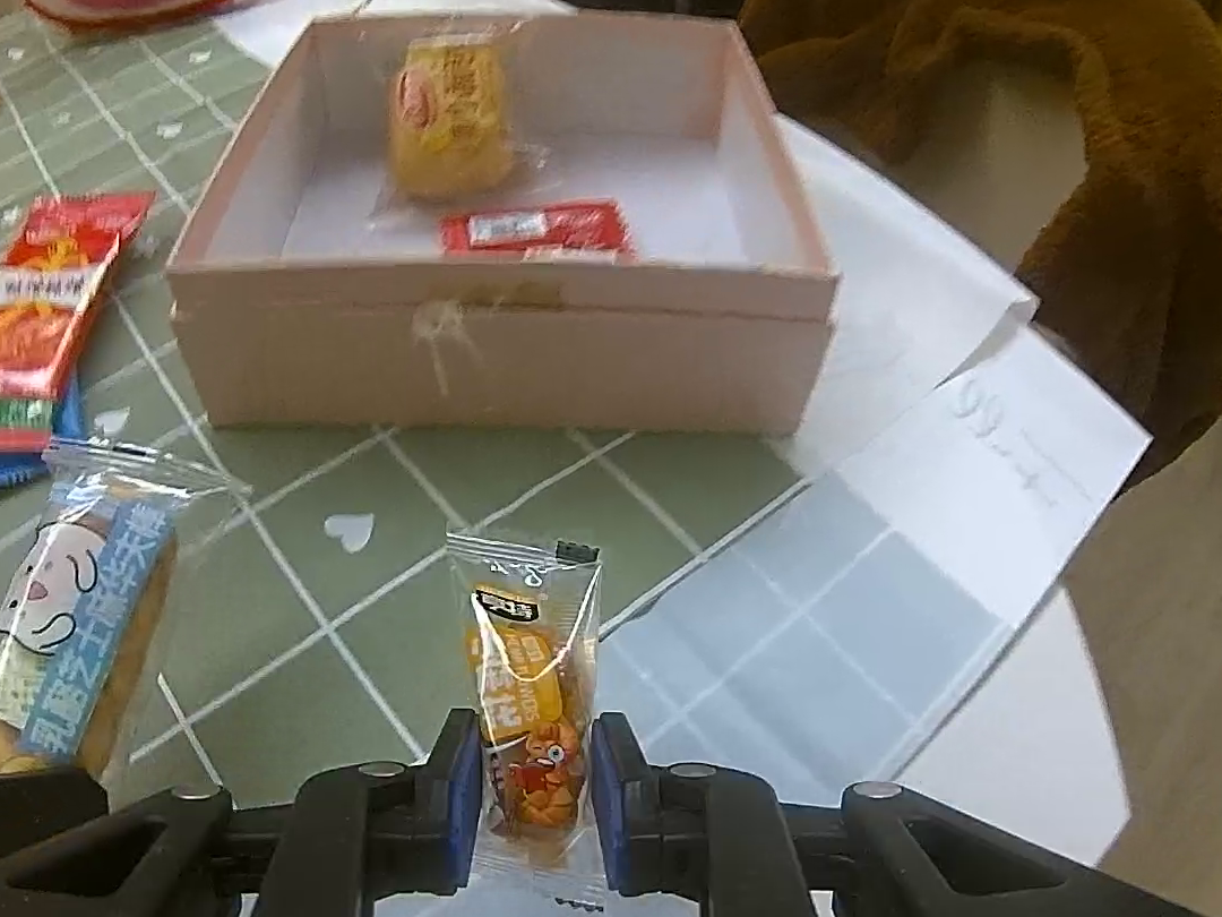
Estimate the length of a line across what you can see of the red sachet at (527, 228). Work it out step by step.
Real size ≈ 7.7 cm
Edge pixels: (440, 229), (627, 227)
Apparent size = √((627 − 440)² + (229 − 227)²) = 187 px
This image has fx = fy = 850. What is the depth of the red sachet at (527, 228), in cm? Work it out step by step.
Distance = focal length × real size ÷ apparent size = 850 × 7.7 ÷ 187 = 35.0 cm
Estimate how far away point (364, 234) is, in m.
0.337
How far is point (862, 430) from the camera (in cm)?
28.2
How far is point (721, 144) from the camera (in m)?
0.374
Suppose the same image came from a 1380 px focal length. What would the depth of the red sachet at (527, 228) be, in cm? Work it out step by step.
Distance = focal length × real size ÷ apparent size = 1380 × 7.7 ÷ 187 = 56.8 cm
